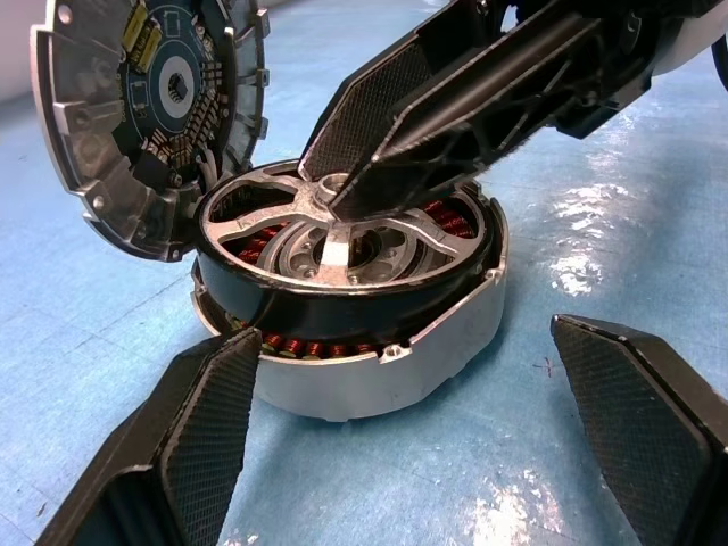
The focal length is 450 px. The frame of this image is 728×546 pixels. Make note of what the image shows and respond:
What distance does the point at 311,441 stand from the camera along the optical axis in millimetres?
122

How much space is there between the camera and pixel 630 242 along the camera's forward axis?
0.165m

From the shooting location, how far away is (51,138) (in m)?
0.082

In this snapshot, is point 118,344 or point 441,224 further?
point 118,344

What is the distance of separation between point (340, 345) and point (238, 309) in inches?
1.05

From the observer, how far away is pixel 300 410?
0.117 meters

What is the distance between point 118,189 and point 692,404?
0.113m

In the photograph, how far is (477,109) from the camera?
8.9 centimetres

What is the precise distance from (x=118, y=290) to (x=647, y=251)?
207 millimetres

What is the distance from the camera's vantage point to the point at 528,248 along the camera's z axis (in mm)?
169

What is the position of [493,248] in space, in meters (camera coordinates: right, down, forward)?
(0.035, -0.008, 0.122)

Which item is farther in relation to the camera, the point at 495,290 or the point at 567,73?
the point at 495,290

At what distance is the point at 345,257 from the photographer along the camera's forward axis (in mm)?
111

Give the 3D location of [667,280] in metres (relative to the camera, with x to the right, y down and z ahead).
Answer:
(0.102, 0.001, 0.150)

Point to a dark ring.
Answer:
(284, 291)

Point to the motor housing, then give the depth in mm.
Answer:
(375, 363), 104 mm

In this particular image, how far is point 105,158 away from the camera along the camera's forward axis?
0.093 meters

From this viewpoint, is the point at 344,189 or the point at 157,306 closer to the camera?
the point at 344,189

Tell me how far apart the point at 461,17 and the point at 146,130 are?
0.094m
